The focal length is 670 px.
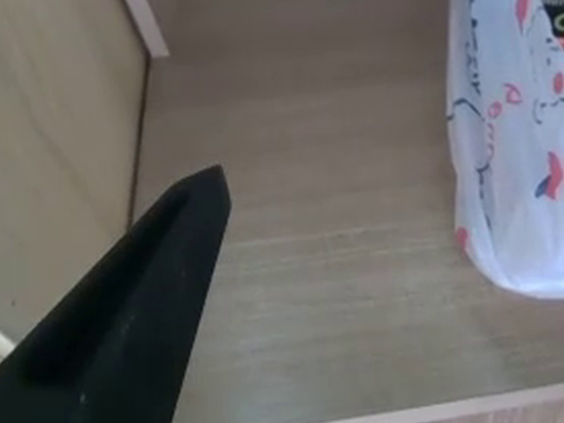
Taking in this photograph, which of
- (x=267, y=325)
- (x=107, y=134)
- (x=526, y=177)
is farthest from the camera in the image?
(x=107, y=134)

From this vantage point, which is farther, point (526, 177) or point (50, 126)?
point (50, 126)

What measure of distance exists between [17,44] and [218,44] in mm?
240

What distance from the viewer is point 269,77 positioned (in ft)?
1.866

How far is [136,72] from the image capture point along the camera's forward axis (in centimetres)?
57.4

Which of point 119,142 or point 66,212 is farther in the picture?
point 119,142

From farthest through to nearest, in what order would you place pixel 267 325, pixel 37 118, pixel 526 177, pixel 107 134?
pixel 107 134 → pixel 267 325 → pixel 37 118 → pixel 526 177

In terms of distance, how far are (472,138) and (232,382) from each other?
214mm

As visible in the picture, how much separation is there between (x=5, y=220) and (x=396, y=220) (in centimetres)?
23.8

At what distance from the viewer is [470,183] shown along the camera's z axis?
1.368 ft

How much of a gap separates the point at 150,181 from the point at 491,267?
0.261 metres

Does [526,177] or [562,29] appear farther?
[562,29]

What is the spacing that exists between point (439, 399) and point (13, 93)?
0.931 ft

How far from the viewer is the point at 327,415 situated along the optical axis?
400 mm

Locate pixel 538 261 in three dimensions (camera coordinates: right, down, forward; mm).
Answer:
(140, 28, 350)

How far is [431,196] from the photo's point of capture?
1.557 feet

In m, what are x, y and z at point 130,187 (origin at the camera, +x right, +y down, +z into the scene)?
(-0.105, -0.017, 0.522)

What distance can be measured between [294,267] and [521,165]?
17.2 centimetres

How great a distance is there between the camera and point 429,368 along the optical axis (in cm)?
40.3

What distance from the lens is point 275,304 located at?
44.8 centimetres

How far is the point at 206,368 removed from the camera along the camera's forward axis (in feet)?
1.415

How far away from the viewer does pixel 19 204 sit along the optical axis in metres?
0.366

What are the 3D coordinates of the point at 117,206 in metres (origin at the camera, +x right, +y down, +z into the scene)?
(-0.107, -0.003, 0.496)
